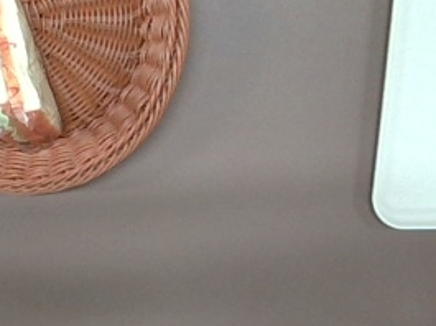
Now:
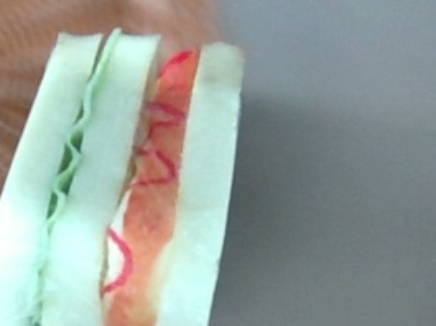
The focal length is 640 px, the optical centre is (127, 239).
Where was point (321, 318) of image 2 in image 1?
[285, 114]
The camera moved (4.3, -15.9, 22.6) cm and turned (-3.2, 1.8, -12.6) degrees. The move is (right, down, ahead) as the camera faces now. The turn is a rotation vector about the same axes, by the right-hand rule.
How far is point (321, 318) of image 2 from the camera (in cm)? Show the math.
Match in image 1: (285, 114)
Lens distortion: small
With the camera's turn undone = (285, 114) rotated by (3.2, -1.8, 12.6) degrees = (293, 113)
Shift in y = 113 - 318 = -205 px
Pixels from centre = 113 - 239 = -126 px
Depth = (focal length × move down - pixels from centre × move ahead) / shift = (640 × (-15.9) - (-126) × 22.6) / (-205) = (-10176 - (-2847.6)) / (-205) = -7328.4 / (-205) = 35.7 cm
